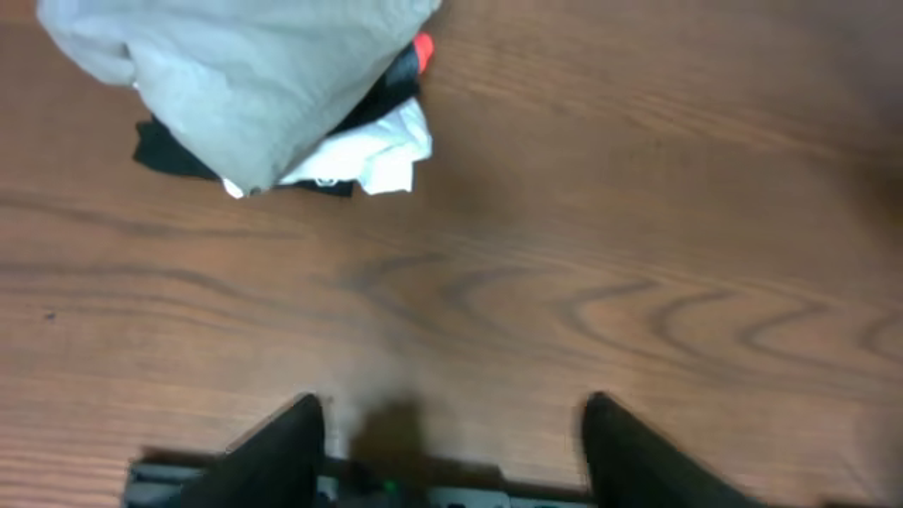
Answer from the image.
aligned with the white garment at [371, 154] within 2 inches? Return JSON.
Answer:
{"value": false}
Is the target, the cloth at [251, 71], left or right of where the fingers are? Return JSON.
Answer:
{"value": "left"}
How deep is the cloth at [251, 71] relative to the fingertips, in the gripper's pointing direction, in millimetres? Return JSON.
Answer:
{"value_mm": 257}
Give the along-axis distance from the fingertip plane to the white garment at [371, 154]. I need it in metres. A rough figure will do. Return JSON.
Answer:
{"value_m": 0.34}
